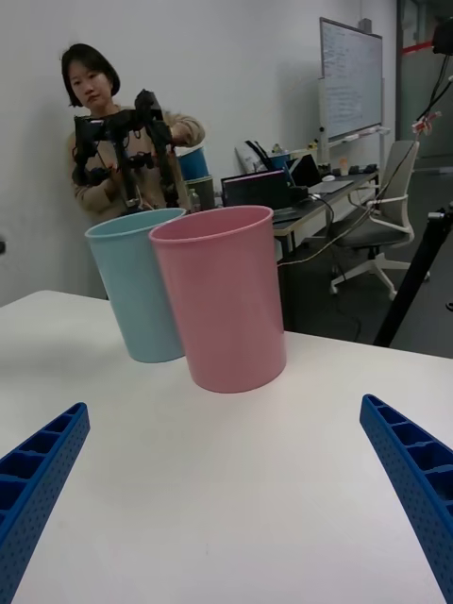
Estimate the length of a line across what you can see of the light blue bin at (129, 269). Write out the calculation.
True size ≈ 24.6 cm
Edges: (135, 214), (135, 359)
Apparent size = 359 - 214 = 145 px
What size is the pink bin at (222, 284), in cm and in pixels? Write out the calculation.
True size ≈ 26.7 cm
Edges: (209, 211), (229, 391)
Apparent size = √((229 - 209)² + (391 - 211)²) = 181 px
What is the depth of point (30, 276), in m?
1.498
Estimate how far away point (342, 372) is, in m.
0.496
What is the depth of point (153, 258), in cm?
54.2
